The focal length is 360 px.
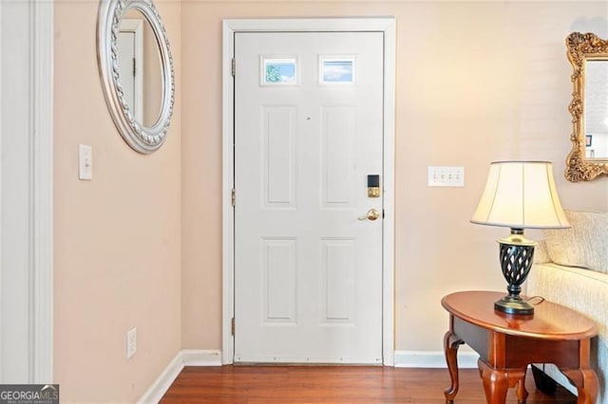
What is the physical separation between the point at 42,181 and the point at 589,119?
2668 millimetres

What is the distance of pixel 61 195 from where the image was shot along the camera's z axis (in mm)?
1127

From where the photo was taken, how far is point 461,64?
2129mm

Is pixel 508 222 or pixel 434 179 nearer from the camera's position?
pixel 508 222

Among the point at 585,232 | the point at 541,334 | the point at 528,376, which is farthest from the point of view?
the point at 528,376

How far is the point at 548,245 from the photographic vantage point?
1839mm

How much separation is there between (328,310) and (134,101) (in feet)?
5.01

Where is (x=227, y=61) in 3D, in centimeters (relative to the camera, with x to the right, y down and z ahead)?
(-46, -84, 214)

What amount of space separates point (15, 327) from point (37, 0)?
94cm

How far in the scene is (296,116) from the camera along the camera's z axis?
7.03 ft

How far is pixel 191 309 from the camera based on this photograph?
2.18m

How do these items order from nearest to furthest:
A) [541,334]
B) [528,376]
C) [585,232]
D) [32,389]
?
[32,389]
[541,334]
[585,232]
[528,376]

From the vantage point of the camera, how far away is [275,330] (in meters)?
2.17

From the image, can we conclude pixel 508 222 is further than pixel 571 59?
No

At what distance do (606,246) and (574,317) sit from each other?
1.41 ft

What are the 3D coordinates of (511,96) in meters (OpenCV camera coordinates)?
(1.23, -0.63, 2.12)

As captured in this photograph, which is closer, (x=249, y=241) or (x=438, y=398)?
(x=438, y=398)

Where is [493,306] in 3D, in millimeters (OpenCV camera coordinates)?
(819, 454, 1553)

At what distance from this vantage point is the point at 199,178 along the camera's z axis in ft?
7.14

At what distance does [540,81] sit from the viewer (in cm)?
212

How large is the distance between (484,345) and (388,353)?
0.85 m

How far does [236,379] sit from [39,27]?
5.98 feet

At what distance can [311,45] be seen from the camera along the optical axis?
2131 mm
